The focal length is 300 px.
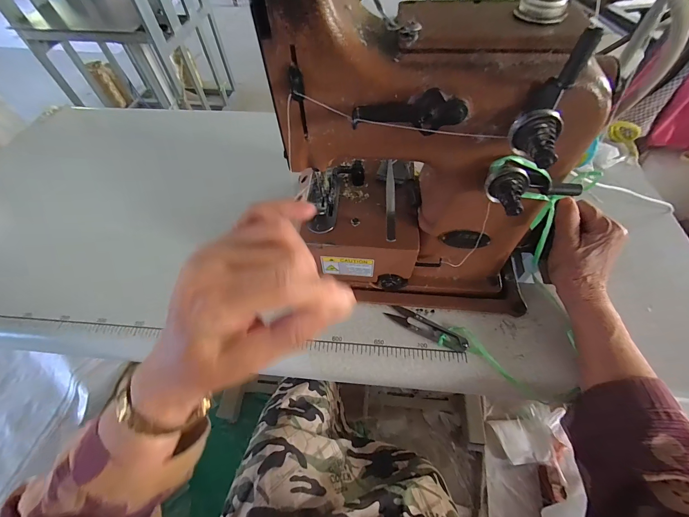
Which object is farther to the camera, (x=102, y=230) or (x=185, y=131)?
(x=185, y=131)

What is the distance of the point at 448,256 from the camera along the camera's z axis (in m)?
0.362

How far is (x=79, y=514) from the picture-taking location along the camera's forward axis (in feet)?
0.611

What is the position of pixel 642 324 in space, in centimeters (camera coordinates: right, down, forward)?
(50.4, 11.2, 51.0)

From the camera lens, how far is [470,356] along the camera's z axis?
35.2 centimetres

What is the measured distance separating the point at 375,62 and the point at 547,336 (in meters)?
0.355

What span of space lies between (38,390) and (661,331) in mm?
1136

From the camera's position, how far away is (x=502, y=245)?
0.340 meters

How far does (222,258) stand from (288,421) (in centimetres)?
48.2

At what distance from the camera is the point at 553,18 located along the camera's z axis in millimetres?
201

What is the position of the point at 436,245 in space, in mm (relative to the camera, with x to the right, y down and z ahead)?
(106, -15, 346)

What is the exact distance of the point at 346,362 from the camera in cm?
35.7

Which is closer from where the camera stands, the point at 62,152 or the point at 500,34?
the point at 500,34

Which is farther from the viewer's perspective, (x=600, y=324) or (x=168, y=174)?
(x=168, y=174)

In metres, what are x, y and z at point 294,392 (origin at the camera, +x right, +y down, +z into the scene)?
(-0.102, 0.273, 0.616)

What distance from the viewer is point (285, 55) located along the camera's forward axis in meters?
0.205

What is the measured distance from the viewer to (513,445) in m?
0.904

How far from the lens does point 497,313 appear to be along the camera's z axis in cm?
38.2

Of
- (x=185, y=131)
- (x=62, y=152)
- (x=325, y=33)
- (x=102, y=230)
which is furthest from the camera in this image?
(x=185, y=131)

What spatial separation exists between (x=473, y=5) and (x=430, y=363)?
333 millimetres

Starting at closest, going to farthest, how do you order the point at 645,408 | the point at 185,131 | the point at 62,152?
the point at 645,408 → the point at 62,152 → the point at 185,131

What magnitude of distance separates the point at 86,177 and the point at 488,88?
1051 mm

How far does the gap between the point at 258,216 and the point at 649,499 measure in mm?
405
